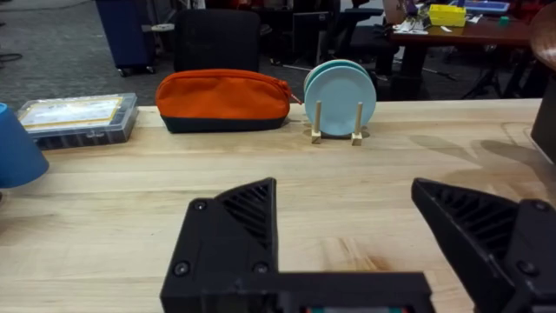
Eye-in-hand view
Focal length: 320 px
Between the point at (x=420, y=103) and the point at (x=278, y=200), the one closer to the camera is the point at (x=278, y=200).
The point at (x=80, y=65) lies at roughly 310 cm from the camera.
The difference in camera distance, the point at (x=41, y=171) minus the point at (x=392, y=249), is 12 cm.
